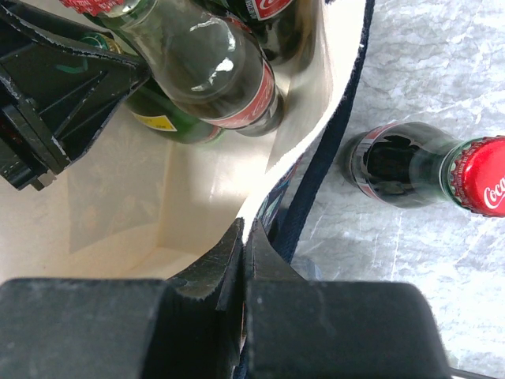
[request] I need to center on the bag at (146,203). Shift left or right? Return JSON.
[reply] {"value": "left"}
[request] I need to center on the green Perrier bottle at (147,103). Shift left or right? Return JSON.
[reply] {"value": "left"}
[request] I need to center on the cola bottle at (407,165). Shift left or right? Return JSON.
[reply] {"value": "right"}
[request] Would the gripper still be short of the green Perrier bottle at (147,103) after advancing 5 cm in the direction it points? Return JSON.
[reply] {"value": true}
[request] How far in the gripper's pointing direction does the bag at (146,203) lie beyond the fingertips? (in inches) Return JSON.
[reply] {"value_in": 4.8}
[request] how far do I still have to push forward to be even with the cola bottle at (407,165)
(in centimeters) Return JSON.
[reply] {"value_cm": 2.8}
